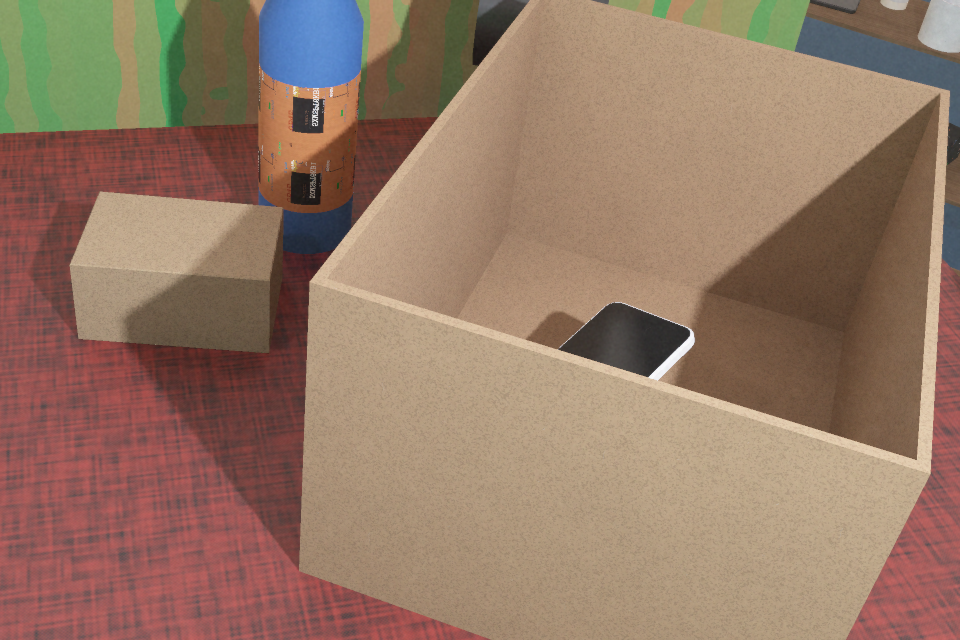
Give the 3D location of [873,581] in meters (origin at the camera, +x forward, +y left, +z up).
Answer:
(0.579, -0.190, -0.126)

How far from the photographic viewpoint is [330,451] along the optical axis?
652mm

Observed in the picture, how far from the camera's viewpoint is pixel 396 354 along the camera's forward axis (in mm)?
594

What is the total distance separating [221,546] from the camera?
2.397ft

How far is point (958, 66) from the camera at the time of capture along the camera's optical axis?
3.541 metres

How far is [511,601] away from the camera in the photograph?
0.675m

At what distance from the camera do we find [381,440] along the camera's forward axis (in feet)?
2.079

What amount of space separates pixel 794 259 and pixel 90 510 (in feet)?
1.814

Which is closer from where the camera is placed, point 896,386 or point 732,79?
point 896,386

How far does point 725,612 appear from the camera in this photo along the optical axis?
2.049 feet

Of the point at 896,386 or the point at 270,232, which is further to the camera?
the point at 270,232

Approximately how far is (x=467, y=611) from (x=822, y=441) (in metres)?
0.249

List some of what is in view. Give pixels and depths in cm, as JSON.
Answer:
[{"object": "box", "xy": [178, 272], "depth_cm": 82.3}]

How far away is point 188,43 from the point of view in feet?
3.617

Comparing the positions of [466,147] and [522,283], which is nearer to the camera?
[466,147]

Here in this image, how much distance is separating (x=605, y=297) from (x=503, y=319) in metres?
0.092

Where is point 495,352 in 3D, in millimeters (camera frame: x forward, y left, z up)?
(573, -7, -15)

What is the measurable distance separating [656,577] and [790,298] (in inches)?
15.89
